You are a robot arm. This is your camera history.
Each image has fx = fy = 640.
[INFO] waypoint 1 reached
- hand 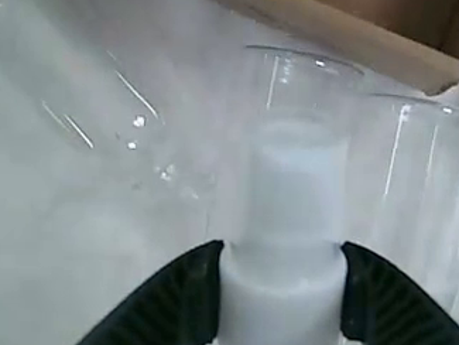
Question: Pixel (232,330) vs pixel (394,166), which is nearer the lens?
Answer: Pixel (232,330)

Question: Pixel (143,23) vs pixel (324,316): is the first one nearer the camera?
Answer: No

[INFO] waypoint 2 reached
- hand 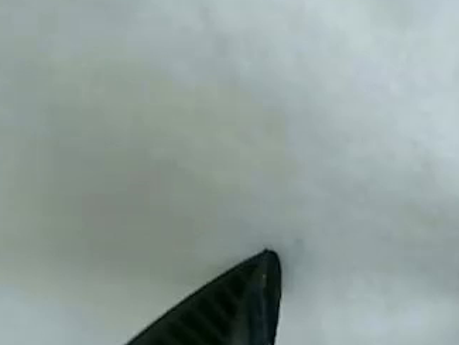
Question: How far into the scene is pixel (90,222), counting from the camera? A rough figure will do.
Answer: 13 cm

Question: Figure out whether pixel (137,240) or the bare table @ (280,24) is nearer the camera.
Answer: The bare table @ (280,24)

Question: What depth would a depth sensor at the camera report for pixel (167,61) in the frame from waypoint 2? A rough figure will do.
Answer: 11 cm

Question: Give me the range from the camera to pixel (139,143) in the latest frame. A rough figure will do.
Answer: 12 cm

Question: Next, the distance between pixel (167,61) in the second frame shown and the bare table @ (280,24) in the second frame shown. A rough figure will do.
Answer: 2 cm

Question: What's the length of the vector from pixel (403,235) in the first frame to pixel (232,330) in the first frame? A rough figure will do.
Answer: 12 cm

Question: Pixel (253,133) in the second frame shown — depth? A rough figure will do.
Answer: 11 cm

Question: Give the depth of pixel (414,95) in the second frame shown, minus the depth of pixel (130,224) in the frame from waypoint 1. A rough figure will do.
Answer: -14 cm

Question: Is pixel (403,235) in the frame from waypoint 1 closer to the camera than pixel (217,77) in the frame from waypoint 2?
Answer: No

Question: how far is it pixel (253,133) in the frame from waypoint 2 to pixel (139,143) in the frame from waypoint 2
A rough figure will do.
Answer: 2 cm

